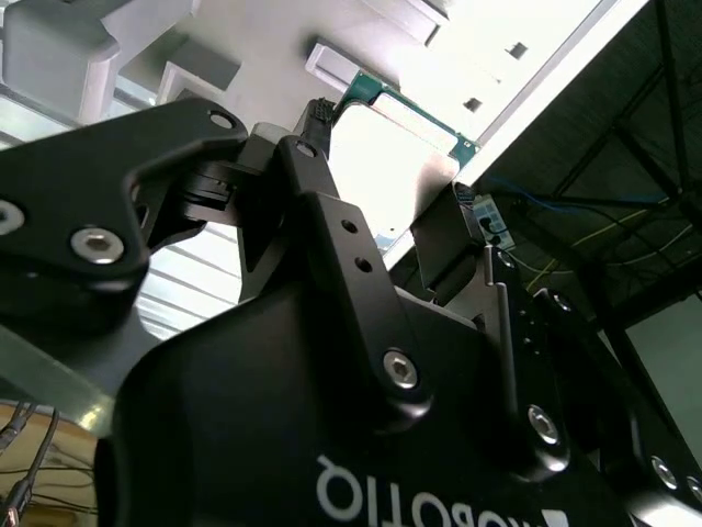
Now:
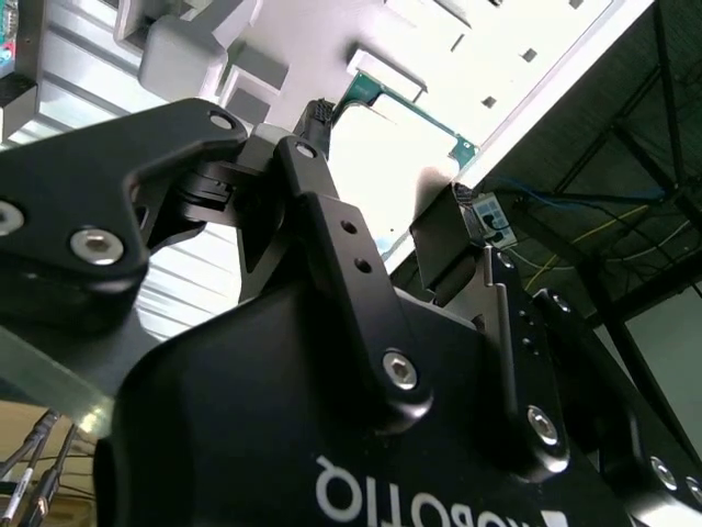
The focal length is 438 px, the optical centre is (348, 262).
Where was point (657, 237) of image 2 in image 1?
[658, 242]
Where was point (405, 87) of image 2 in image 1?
hidden
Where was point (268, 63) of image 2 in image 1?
[216, 59]
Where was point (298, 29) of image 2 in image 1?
[248, 20]
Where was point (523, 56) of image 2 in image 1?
[511, 52]
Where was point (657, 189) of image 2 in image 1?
[660, 193]
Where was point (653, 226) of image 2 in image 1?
[654, 230]
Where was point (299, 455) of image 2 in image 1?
on the gripper
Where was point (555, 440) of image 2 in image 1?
on the gripper
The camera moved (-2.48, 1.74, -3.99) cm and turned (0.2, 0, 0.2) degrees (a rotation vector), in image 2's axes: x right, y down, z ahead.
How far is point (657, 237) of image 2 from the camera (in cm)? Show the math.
Match in image 1: (658, 242)
Lens distortion: small
With the camera's turn undone = (658, 242) rotated by (-0.2, 0, -0.2) degrees = (658, 242)
Parallax in y = 242 − 237 = 5 px, too small to triangulate
Depth ≈ 139.2 cm
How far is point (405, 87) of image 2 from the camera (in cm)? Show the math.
Match in image 1: hidden, so can't triangulate
Depth ≈ 30.8 cm
